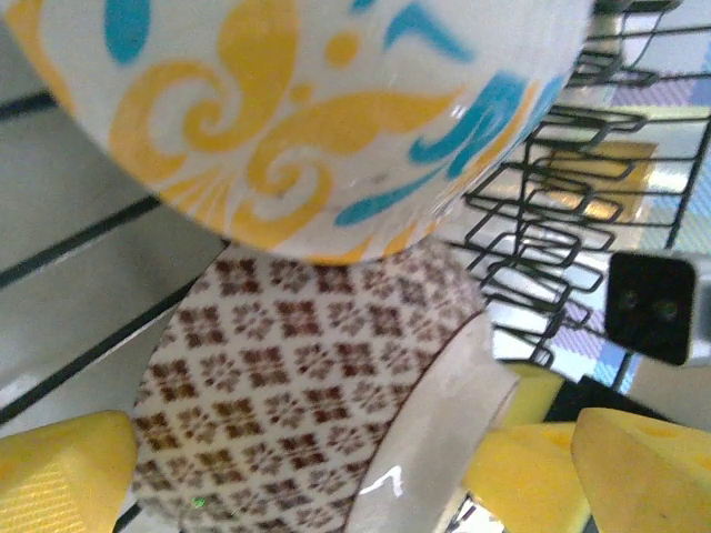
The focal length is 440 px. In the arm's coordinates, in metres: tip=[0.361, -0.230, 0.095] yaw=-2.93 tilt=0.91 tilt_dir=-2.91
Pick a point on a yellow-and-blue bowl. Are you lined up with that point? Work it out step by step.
Yellow-and-blue bowl: pixel (312, 111)
Where the gripper would land if lowered vertically: (161, 319)
Gap right in the image ~ -0.009 m (measured parallel to the ground, though from here the point appears right of the landing spot)
Gap up in the image ~ 0.065 m
Image right, in the arm's axes = (cos(yaw), sin(yaw)) = (cos(-2.93), sin(-2.93)) = (-0.978, -0.210)
Image up, in the arm's axes = (-sin(yaw), cos(yaw)) = (0.210, -0.978)
Move = gap right * image right + gap up * image up = -0.009 * (-0.978, -0.210) + 0.065 * (0.210, -0.978) = (0.022, -0.062) m
Goal = tip + move = (0.361, -0.230) + (0.022, -0.062) = (0.383, -0.292) m
Length of the move = sqrt(0.022**2 + (-0.062)**2) = 0.066 m
Lined up (within 0.02 m)? 0.066 >= 0.02, so no
